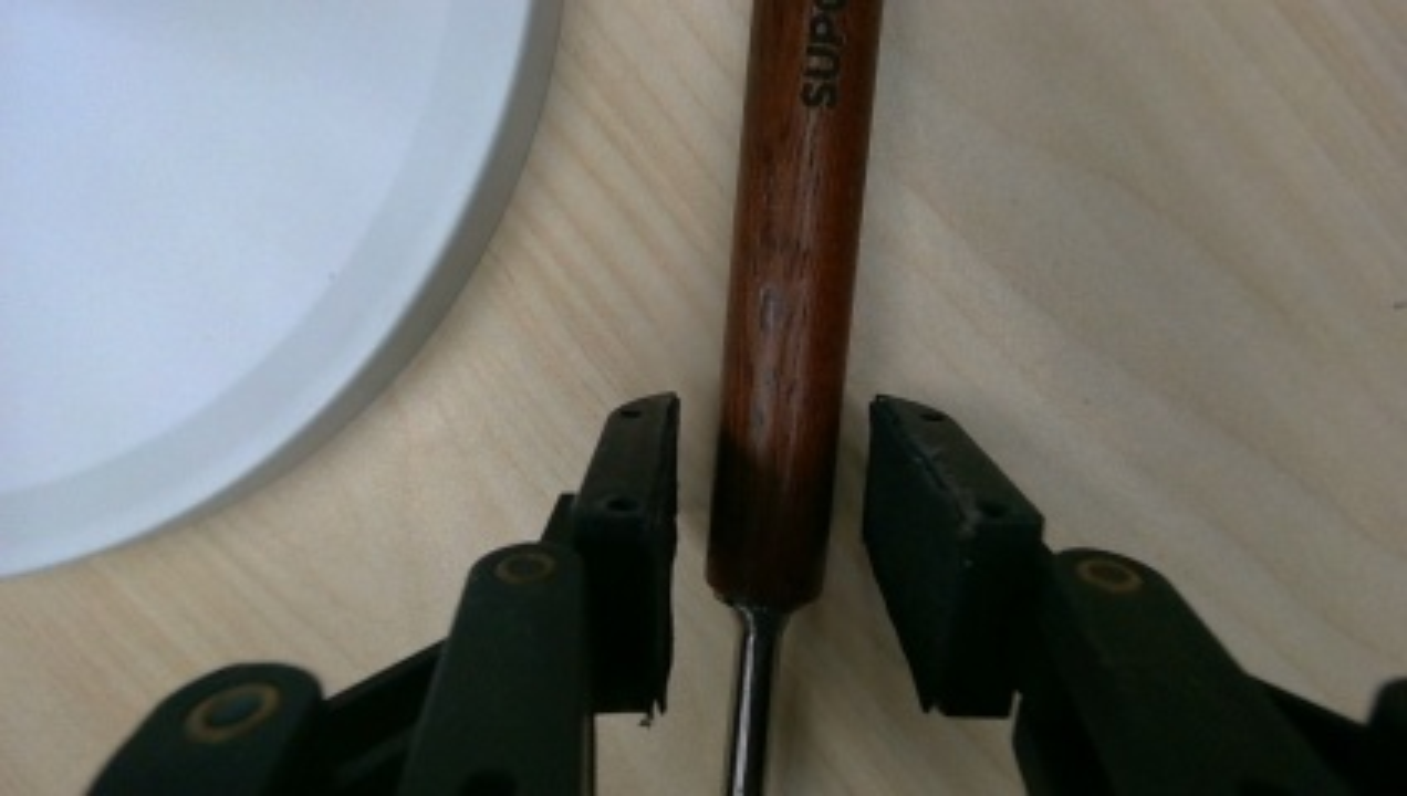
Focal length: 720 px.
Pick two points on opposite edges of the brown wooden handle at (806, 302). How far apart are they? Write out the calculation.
True size ≈ 1.4 cm
Edge pixels: (732, 295), (848, 307)
Apparent size = √((848 - 732)² + (307 - 295)²) = 117 px
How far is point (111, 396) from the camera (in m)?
0.111
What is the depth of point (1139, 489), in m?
0.116
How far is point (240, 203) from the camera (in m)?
0.108
